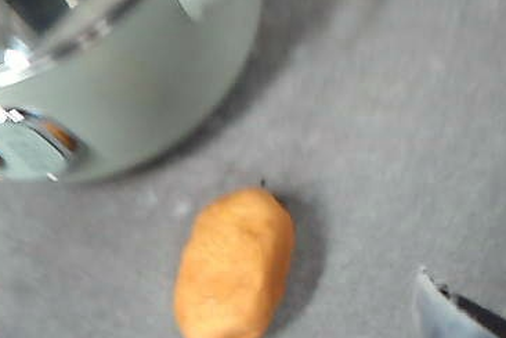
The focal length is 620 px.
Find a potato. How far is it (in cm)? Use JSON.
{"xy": [235, 272], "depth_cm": 31.5}
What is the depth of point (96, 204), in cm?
42.2
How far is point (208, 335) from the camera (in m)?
0.317
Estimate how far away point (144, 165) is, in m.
0.423
